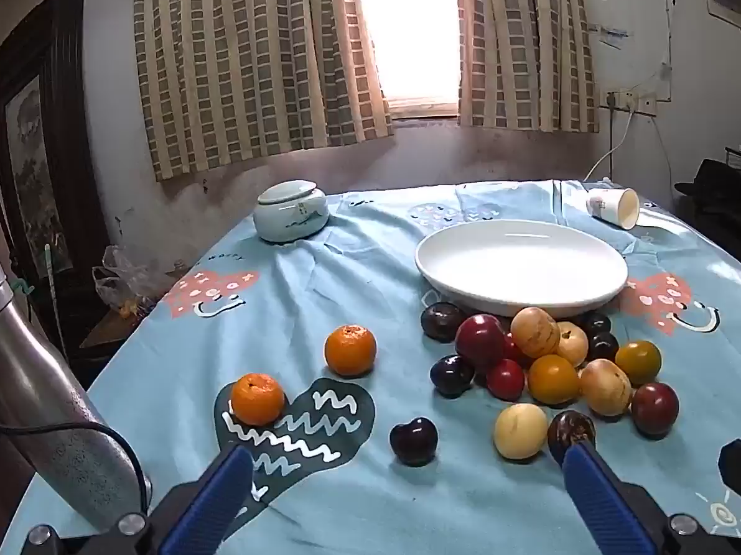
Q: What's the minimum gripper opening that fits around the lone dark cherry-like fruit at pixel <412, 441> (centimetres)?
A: 3.2 centimetres
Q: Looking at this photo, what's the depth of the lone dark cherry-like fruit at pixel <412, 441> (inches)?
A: 9.7 inches
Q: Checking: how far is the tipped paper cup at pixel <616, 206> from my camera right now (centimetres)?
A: 54.5 centimetres
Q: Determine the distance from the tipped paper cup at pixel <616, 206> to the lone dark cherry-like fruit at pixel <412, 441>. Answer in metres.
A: 0.537 metres
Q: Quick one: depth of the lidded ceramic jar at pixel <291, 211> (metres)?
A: 0.599 metres
